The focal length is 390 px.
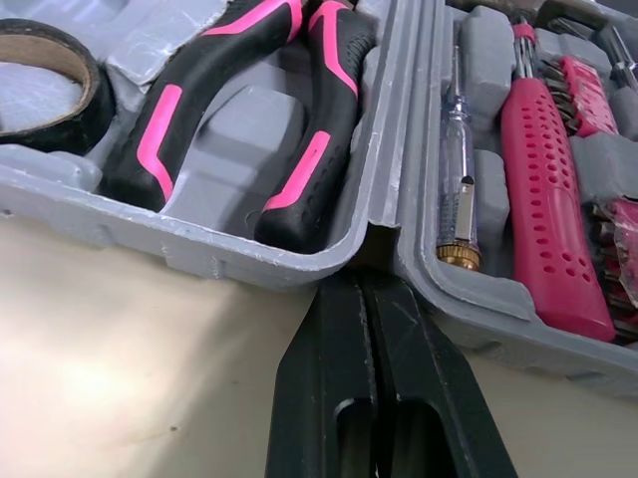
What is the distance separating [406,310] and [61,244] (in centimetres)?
7.5

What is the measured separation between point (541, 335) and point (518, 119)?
7.7 centimetres

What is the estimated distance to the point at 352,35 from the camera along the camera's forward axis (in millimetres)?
122

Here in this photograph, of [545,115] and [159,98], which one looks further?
[545,115]

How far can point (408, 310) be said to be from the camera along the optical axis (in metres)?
0.073

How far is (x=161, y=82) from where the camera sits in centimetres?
9.3

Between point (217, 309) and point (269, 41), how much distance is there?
82 millimetres

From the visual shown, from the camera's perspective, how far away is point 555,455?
0.085 meters

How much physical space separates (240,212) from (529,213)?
0.077m

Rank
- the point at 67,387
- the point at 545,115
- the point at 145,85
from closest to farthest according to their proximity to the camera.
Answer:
the point at 67,387 < the point at 145,85 < the point at 545,115

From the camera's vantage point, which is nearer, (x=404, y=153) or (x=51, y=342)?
(x=51, y=342)

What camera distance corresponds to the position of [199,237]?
0.239 feet

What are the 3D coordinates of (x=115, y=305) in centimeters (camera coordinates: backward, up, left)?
(-8.2, -1.3, 4.4)

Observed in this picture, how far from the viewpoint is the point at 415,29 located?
0.137 meters

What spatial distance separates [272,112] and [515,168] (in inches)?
2.89

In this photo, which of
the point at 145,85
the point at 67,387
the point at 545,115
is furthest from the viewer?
the point at 545,115

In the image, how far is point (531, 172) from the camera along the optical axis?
112 millimetres

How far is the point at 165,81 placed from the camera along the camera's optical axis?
3.65 inches

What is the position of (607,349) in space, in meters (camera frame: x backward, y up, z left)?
(-0.081, -0.023, -0.060)

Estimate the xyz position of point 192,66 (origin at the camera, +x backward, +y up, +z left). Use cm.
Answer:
(-9.7, 4.4, 3.2)

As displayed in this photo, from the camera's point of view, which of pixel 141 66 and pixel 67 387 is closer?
pixel 67 387

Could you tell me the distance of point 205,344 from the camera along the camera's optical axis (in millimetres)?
83

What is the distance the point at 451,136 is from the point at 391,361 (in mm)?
80
